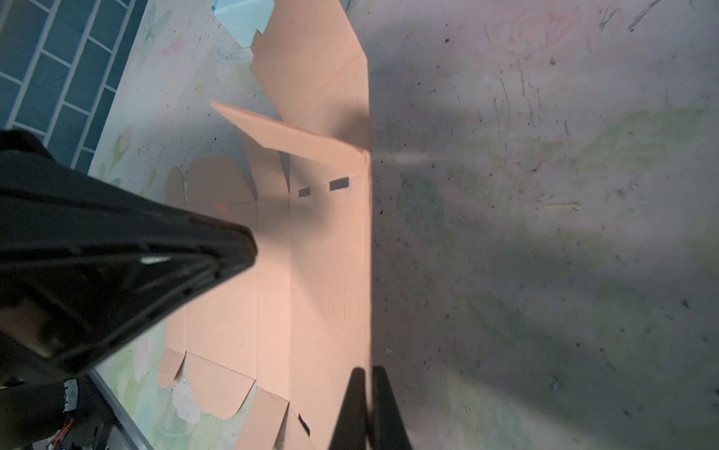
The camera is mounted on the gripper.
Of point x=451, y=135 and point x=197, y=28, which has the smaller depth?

point x=451, y=135

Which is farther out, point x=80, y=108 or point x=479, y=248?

point x=80, y=108

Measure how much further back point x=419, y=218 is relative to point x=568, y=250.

3.9 cm

